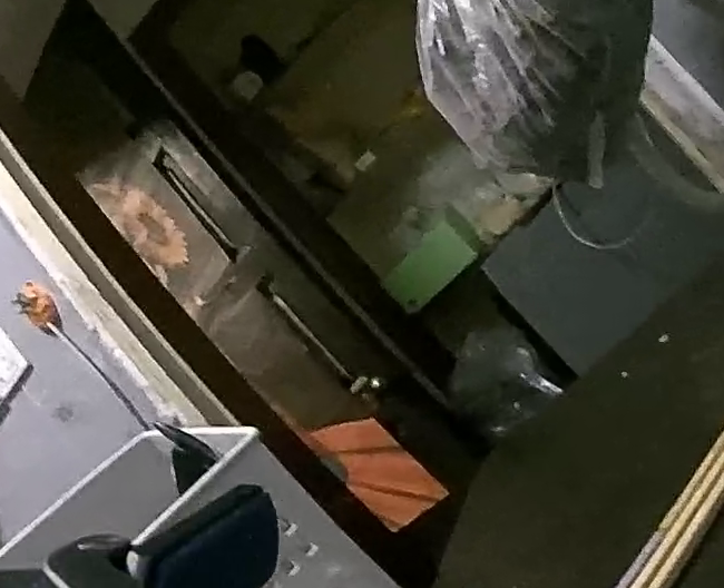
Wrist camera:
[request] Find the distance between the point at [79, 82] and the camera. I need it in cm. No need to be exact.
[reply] From the viewpoint of this photo, the point at [79, 82] is 197 cm away.
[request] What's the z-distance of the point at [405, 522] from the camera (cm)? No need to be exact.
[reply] In camera coordinates, the point at [405, 522] has a depth of 190 cm.
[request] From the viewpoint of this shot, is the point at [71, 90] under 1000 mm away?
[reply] No.
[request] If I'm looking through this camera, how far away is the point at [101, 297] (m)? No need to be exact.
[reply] Measured from the camera, the point at [101, 297] is 1.12 m away.
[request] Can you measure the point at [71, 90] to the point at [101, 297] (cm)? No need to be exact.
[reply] In the real scene, the point at [71, 90] and the point at [101, 297] are separated by 107 cm, point to point.
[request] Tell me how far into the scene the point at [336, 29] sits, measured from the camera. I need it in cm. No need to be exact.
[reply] The point at [336, 29] has a depth from the camera of 225 cm.
